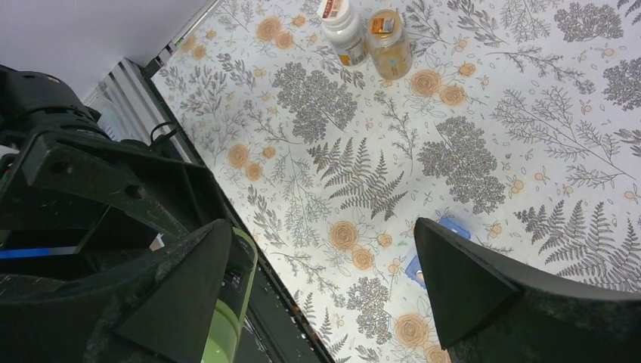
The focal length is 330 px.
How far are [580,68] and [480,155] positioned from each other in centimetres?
15.4

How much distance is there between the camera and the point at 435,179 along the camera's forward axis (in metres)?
0.427

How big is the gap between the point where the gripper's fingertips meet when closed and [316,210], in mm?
326

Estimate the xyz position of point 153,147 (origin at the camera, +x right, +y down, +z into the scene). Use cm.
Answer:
(-30.2, -6.8, 57.9)

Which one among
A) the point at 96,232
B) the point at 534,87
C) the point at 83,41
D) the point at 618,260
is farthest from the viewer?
the point at 83,41

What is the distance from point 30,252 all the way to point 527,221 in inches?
18.01

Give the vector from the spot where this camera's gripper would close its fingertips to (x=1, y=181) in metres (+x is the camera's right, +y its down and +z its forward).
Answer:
(-0.153, -0.020, 0.005)

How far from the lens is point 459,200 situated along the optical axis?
0.414m

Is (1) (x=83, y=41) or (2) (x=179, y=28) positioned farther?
(2) (x=179, y=28)

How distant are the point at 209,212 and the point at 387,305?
295 millimetres

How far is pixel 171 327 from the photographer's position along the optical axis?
0.307 ft

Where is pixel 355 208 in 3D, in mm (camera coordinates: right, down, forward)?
(45, 32, 456)

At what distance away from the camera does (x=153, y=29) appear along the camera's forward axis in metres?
0.644

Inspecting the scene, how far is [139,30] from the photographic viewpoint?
630mm

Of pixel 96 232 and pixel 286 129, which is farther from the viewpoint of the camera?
pixel 286 129

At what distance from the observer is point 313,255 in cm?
46.6

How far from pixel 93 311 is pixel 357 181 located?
0.410m

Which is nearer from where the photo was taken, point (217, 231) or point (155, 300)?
point (155, 300)

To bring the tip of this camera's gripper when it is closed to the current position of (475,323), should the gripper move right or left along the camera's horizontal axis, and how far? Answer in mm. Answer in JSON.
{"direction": "right", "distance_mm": 43}

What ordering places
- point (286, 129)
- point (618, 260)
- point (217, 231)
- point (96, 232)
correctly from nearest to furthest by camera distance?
point (217, 231)
point (96, 232)
point (618, 260)
point (286, 129)

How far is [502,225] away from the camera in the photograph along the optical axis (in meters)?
0.395

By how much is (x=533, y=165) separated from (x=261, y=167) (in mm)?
372

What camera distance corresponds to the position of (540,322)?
0.208 feet

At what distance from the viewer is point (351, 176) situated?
1.523 feet

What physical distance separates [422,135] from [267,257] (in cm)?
28.3

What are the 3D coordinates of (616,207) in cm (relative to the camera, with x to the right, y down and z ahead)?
(32.7, 2.5, 36.1)

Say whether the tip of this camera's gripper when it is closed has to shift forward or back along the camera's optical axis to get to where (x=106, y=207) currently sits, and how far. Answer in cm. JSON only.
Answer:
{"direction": "forward", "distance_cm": 4.7}
